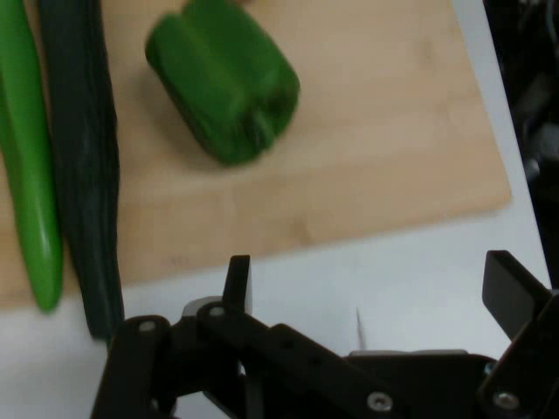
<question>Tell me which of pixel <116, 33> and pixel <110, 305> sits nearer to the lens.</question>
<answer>Pixel <110, 305>.</answer>
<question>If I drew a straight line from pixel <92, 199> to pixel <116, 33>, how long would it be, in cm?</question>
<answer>12.6 cm.</answer>
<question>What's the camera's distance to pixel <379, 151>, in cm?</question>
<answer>33.0 cm.</answer>
